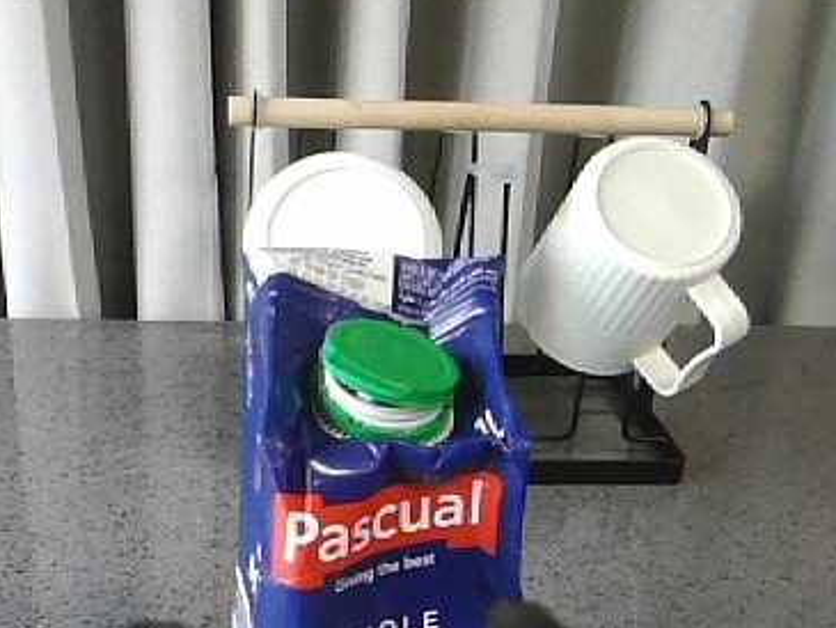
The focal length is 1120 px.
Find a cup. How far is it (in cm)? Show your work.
Position in the image: (640, 237)
Endpoints: (589, 372), (716, 165)
Apparent span = sqrt((716 - 589)**2 + (372 - 165)**2) = 243 px
Actual span ~ 11.6 cm
Distance from the camera = focal length * actual span / apparent span = 1120 * 11.6 / 243 = 53.5 cm
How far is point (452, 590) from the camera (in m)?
0.244
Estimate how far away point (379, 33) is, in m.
0.652
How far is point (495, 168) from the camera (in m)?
0.504
